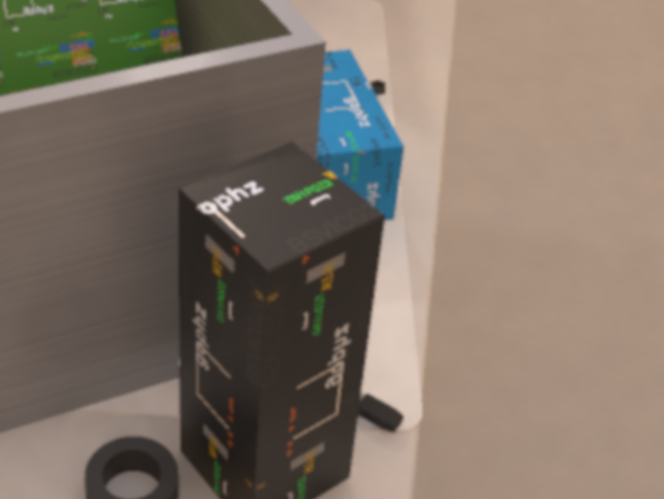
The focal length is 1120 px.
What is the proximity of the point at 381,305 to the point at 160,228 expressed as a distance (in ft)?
0.650

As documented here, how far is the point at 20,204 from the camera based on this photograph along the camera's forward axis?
54.6 cm

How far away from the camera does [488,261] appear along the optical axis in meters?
2.108

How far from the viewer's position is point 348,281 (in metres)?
0.528

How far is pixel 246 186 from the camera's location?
523mm

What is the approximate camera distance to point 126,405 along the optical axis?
66.7 cm

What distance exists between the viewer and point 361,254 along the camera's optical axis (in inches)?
20.55

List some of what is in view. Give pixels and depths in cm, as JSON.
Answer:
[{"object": "box", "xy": [273, 330], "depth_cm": 51.0}, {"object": "plug", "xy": [379, 412], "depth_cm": 67.0}]

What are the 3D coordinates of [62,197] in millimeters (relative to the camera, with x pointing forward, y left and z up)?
(556, 136, 26)

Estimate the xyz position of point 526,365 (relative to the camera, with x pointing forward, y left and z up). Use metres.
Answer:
(1.924, -0.317, -0.188)

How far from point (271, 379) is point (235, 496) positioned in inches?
4.02

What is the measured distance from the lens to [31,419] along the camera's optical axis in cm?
64.9

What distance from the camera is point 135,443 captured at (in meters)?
0.626
